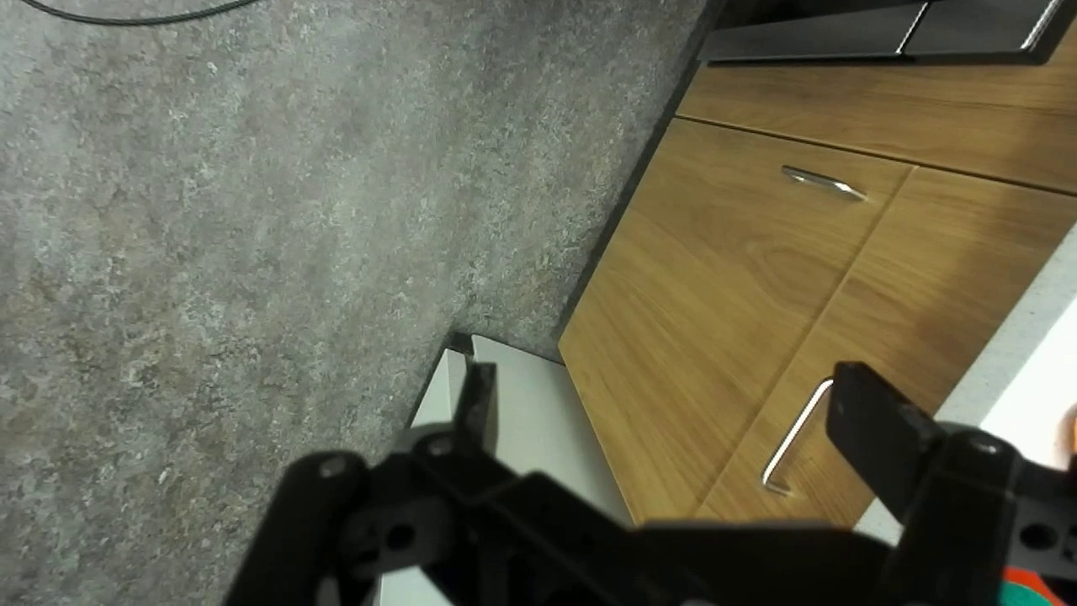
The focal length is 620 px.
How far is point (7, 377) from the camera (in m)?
1.19
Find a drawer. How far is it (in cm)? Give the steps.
Location: (738, 238)
Edge pixels: (602, 446), (793, 141)
Size in the image = sqrt((793 - 602)^2 + (446 - 141)^2) = 360 px
Physical size: about 45.4 cm
Depth = focal length * physical size / size in the image = 620 * 45.4 / 360 = 78.2 cm
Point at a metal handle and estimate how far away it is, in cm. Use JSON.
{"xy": [802, 175], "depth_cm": 60.1}
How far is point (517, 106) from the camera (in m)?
1.13
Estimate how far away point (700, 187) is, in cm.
86.3
